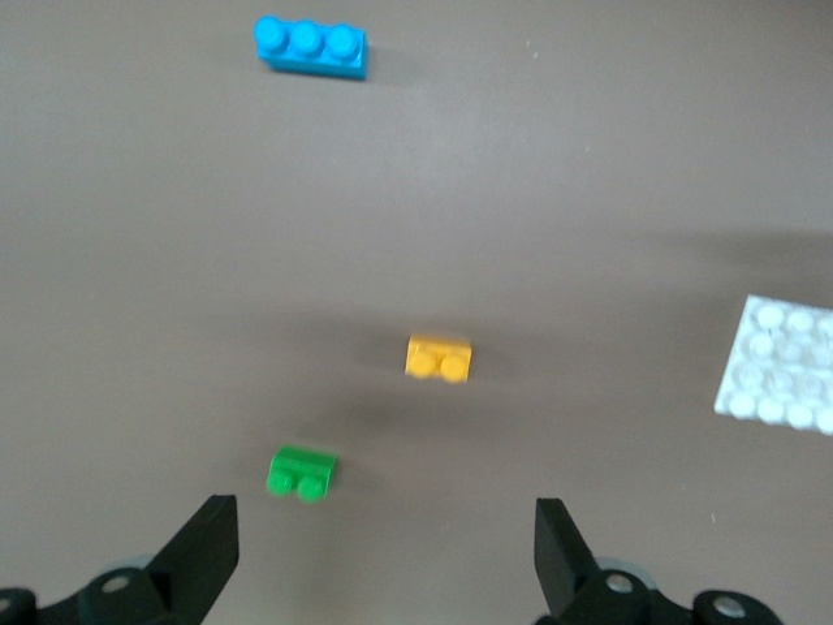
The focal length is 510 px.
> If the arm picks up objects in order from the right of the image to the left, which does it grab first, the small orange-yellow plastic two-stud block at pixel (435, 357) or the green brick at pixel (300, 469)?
the small orange-yellow plastic two-stud block
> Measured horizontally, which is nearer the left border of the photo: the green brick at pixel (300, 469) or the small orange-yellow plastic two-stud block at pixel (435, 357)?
the green brick
